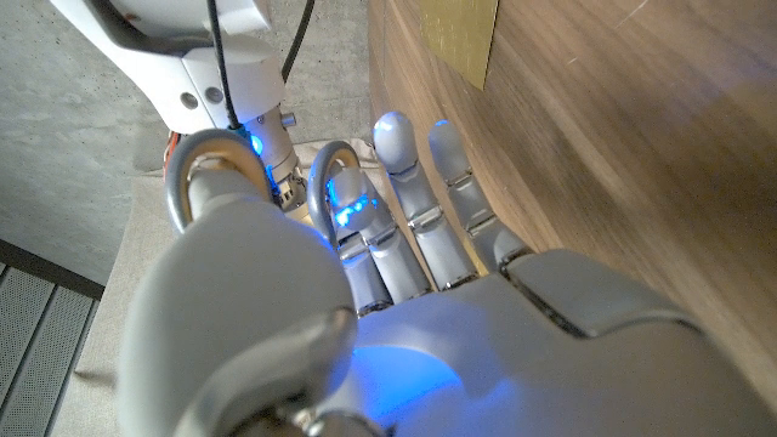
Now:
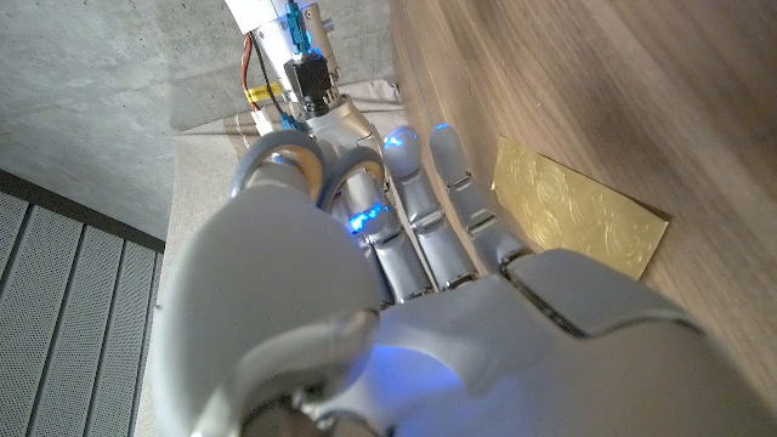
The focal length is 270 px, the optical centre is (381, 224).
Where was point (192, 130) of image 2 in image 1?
[157, 172]
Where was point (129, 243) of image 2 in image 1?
[60, 289]
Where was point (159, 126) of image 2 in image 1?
[120, 166]
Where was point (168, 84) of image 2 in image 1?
[137, 125]
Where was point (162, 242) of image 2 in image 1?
[101, 288]
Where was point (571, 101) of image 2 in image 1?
[536, 190]
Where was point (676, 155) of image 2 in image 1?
[643, 263]
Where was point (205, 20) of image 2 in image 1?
hidden
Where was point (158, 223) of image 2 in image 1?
[101, 267]
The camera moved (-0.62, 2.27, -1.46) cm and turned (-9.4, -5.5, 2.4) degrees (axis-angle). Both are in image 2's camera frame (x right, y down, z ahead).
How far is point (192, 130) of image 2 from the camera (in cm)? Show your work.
Same point in image 1: (157, 172)
Lens distortion: small
Corrected for the turn = (157, 172) rotated by (9.4, 5.5, -2.4) degrees = (187, 139)
Disparity in y = 139 − 130 = 9 px, too small to triangulate
Estimated depth ≈ 102.4 cm
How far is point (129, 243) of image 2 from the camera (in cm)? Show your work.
Same point in image 1: (60, 289)
Lens distortion: small
Corrected for the turn = (60, 289) rotated by (9.4, 5.5, -2.4) degrees = (125, 251)
Disparity in y = 251 − 243 = 8 px, too small to triangulate
Estimated depth ≈ 146.0 cm
